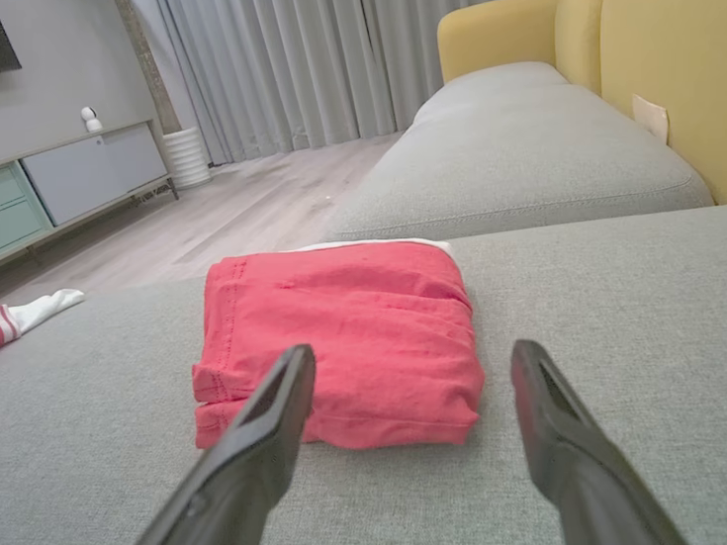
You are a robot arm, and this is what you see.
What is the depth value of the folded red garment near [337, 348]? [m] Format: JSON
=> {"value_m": 0.24}
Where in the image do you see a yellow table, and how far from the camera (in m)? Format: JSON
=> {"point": null, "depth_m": null}
